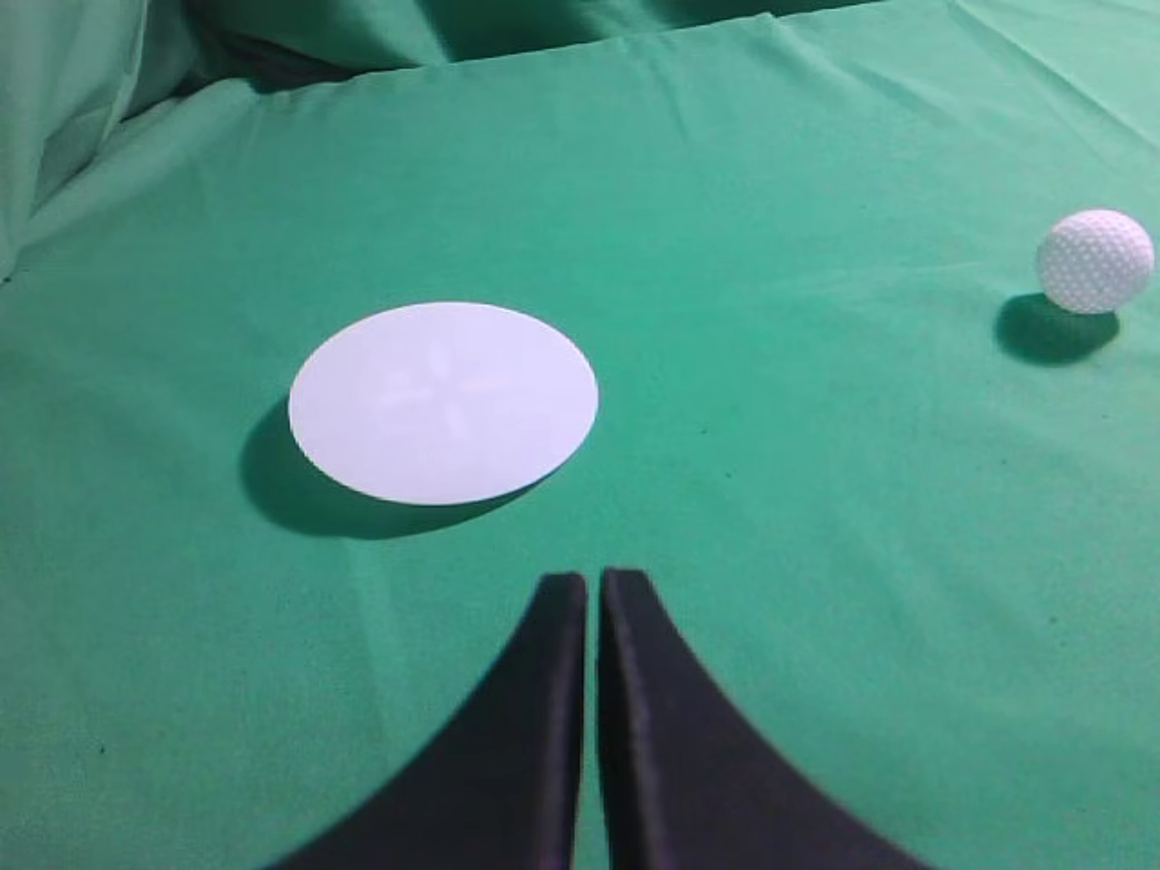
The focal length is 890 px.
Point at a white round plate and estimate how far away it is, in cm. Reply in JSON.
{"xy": [444, 403], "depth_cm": 34.2}
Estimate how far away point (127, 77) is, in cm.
58.0
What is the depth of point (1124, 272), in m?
0.330
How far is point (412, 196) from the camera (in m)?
0.497
